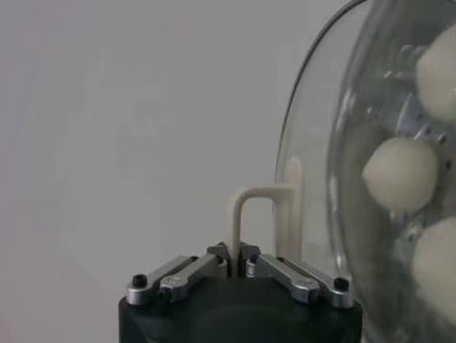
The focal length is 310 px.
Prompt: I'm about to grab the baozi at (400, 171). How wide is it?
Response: roughly 66 mm

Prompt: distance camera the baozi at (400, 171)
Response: roughly 275 mm

